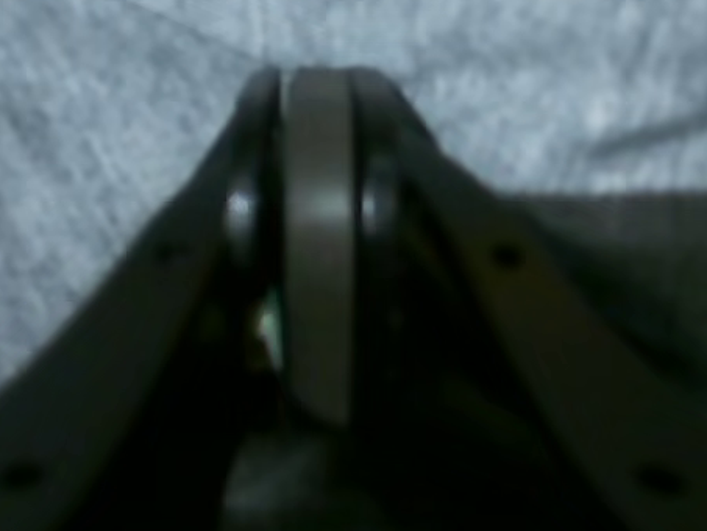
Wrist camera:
Question: Compute the norm of the vector from pixel [593, 2] to pixel [50, 138]. Give it in mm.
Answer: Around 78 mm.

Question: Distance of pixel [99, 220] from the lens, in mm?
Answer: Depth: 122 mm.

Question: Which sits closer to the camera, pixel [593, 2] or pixel [668, 439], in this frame?
Answer: Pixel [668, 439] is closer to the camera.

Question: Tell me the distance from the viewpoint to pixel [50, 138]. Give it in mm.
Answer: About 121 mm from the camera.

Question: Is pixel [270, 181] located more distant from the camera compared to pixel [341, 5]?
Answer: Nope.

Question: For this image, determine the depth of pixel [646, 39]. Give it in mm.
Answer: It's about 110 mm away.

Question: What distance is there between pixel [270, 181] and pixel [668, 439], in mm?
Answer: Straight line: 51 mm.

